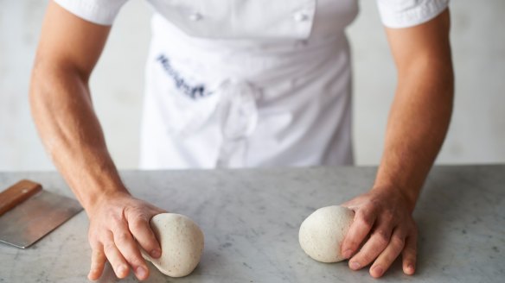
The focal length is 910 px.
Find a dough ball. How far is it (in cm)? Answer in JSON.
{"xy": [176, 244], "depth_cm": 142.2}
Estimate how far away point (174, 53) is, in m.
1.940
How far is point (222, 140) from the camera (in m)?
1.961
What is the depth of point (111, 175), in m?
1.555
